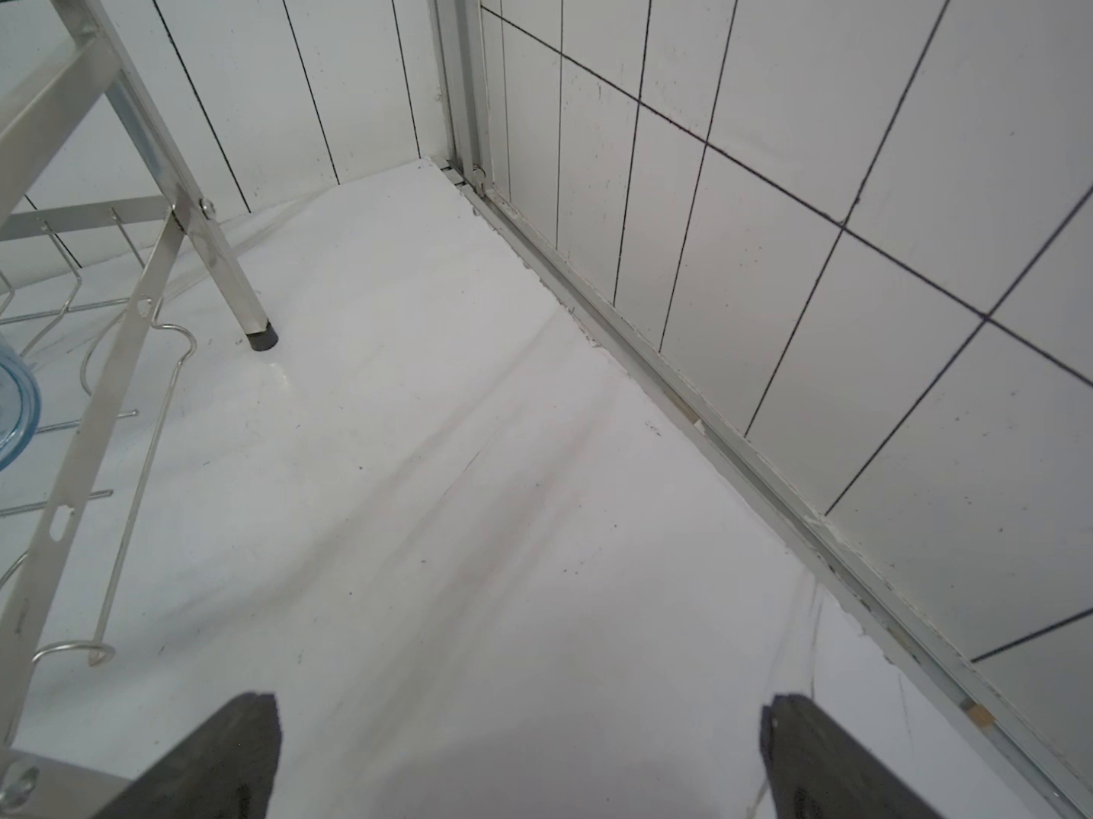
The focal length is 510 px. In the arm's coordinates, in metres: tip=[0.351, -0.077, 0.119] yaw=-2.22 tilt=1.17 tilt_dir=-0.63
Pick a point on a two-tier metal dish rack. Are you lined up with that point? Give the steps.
Two-tier metal dish rack: pixel (10, 171)
Going straight down, the gripper lands at: (543, 802)
Gap right in the image ~ -0.140 m
Gap up in the image ~ 0.115 m
Image right, in the arm's axes = (cos(yaw), sin(yaw)) = (cos(-2.22), sin(-2.22)) = (-0.605, -0.797)
Image up, in the arm's axes = (-sin(yaw), cos(yaw)) = (0.797, -0.605)
Move = gap right * image right + gap up * image up = -0.140 * (-0.605, -0.797) + 0.115 * (0.797, -0.605) = (0.176, 0.042) m
Target = tip + move = (0.351, -0.077) + (0.176, 0.042) = (0.527, -0.035) m
Distance to move = sqrt(0.176**2 + 0.042**2) = 0.181 m
Lined up (within 0.02 m)? 0.181 >= 0.02, so no
